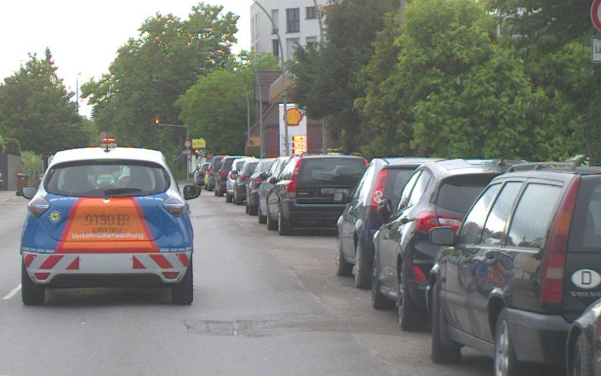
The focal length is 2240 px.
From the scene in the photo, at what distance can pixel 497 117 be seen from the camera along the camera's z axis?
45.3m

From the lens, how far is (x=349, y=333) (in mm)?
17611

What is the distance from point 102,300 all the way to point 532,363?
8797 mm

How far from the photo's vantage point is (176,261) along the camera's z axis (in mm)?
21220

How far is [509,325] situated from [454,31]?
32.7 meters

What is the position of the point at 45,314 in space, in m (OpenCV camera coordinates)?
(-2.26, 1.11, 19.78)

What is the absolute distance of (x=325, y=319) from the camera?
1931 cm

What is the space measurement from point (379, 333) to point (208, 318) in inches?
74.8

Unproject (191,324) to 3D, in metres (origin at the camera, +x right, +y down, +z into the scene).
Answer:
(-0.92, 1.14, 18.73)

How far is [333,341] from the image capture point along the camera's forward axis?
17108 mm

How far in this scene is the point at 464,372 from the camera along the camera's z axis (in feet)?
48.7

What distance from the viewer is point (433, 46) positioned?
4636 cm

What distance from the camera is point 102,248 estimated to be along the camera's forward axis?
827 inches

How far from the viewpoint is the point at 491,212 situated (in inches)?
592

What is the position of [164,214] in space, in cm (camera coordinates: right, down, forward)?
(-128, 25, 2123)
